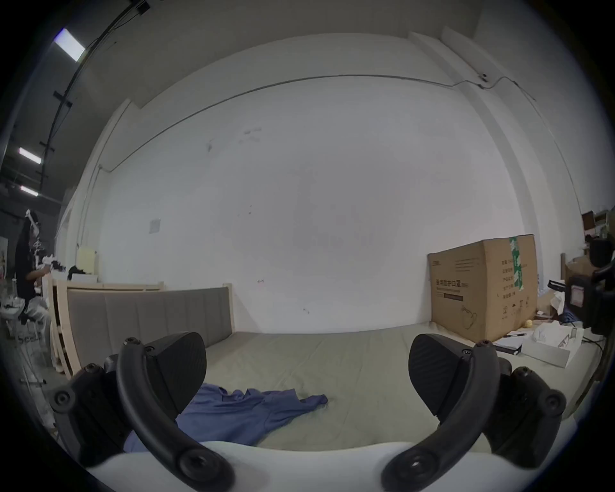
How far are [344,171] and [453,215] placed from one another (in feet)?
3.22

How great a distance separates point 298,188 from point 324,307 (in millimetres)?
910

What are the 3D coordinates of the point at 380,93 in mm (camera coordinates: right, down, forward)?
(798, -1693, 1433)

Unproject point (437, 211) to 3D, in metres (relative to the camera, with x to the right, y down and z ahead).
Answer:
(1.026, -0.278, 1.194)

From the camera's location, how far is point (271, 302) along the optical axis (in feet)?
4.20

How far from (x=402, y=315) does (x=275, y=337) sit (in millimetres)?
902

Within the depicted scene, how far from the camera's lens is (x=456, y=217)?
1161mm

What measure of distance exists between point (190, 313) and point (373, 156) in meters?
1.72

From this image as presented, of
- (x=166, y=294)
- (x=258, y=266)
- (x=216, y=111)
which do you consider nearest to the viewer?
(x=166, y=294)

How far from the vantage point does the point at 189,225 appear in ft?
4.89

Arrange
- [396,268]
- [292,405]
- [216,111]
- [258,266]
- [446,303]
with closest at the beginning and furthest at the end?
[292,405] → [446,303] → [396,268] → [258,266] → [216,111]

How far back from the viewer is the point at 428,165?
125.2 centimetres

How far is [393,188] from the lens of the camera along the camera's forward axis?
1.27 metres

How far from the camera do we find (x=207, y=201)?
58.89 inches

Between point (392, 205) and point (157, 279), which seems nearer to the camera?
point (392, 205)

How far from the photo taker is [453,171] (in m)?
1.21

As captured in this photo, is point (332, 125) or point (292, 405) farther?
point (332, 125)

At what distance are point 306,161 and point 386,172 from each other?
2.171ft

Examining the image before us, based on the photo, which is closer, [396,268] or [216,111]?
[396,268]

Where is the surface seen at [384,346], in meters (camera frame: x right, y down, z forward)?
(0.403, 0.523, 0.805)

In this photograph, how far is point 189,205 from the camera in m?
1.53

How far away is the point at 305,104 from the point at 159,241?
2.10 meters

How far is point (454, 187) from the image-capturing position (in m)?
1.19
